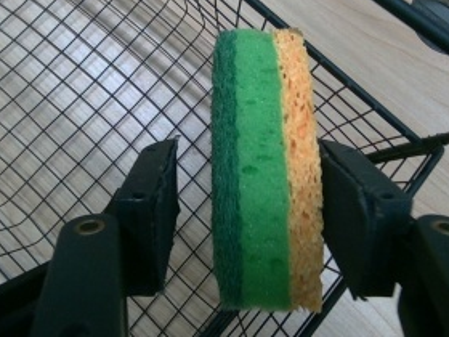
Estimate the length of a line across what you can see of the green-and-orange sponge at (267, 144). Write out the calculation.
Actual size ≈ 6.9 cm
Edges: (267, 32), (267, 310)
Apparent size = 310 - 32 = 278 px
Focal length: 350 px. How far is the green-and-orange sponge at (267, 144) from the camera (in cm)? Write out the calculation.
Depth = focal length × actual size / apparent size = 350 × 6.9 / 278 = 8.7 cm
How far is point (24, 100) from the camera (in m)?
0.192
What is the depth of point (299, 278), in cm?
7.8
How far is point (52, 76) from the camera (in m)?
0.196
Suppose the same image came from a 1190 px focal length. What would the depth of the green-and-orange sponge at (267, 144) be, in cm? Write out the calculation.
Depth = focal length × actual size / apparent size = 1190 × 6.9 / 278 = 29.5 cm
